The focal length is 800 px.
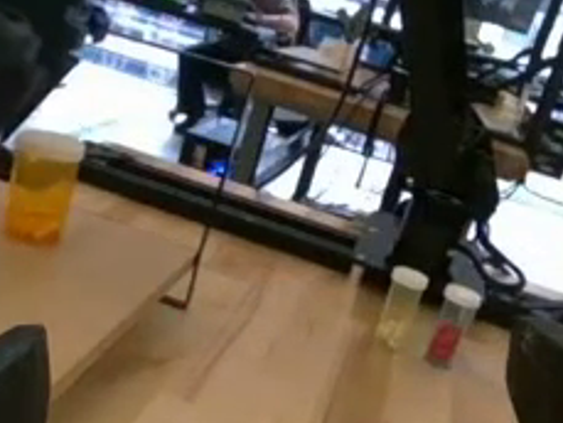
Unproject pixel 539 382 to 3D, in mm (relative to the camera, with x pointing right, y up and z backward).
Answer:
(32, -21, -101)

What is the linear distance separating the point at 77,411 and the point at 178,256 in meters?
0.165

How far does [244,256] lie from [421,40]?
0.245 meters

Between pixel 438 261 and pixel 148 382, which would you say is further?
pixel 438 261

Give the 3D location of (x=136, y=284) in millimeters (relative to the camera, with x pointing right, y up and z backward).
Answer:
(-93, -46, -498)

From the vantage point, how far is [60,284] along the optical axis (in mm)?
465

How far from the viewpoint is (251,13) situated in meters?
3.032

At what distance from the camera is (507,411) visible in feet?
1.910

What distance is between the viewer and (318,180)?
260.9 cm

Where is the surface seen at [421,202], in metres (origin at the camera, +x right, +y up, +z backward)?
(0.125, 0.008, -0.739)

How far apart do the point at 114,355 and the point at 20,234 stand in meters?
0.104

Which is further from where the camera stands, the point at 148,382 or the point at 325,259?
the point at 325,259

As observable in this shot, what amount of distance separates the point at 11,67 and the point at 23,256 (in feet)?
0.458

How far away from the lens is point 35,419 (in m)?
0.097

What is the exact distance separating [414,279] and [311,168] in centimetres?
181.7

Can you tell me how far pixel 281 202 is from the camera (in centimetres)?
85.6

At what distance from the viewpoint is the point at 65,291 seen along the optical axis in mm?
460

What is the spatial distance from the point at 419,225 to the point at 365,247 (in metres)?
0.057

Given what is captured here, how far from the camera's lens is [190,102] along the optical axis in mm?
3208

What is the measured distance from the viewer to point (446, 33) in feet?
2.115
